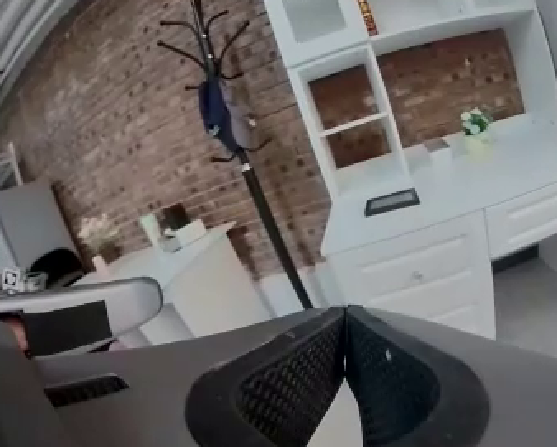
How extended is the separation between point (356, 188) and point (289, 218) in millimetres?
479

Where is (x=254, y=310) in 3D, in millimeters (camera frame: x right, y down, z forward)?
(-134, 459, 1330)

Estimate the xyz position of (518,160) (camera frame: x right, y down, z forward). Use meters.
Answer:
(0.714, -0.174, 0.513)

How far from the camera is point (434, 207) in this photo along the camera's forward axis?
1.737 ft

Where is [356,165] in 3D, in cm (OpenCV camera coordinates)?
(33.8, -25.1, 102.8)

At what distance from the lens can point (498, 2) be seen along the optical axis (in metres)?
0.521

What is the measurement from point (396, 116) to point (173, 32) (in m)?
1.240

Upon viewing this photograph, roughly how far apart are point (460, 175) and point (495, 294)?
80.7 centimetres

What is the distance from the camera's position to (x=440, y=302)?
551 millimetres

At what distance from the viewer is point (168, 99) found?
124.5 centimetres

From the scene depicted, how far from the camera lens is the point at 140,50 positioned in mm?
1190

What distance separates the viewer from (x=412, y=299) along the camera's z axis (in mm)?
565

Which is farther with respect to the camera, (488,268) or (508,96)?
(508,96)

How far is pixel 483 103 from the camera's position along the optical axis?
2.650 feet

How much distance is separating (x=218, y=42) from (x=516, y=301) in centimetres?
194.7

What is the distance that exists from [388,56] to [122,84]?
1.482 m

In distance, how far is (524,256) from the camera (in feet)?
3.142

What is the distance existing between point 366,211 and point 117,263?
1.568m

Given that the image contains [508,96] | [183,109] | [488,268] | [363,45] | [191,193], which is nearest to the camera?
[488,268]

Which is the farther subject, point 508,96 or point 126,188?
point 126,188

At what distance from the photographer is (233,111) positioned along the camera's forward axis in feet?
2.924

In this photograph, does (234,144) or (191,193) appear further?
(191,193)

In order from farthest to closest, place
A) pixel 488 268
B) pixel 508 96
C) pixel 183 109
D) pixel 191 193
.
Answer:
1. pixel 191 193
2. pixel 183 109
3. pixel 508 96
4. pixel 488 268
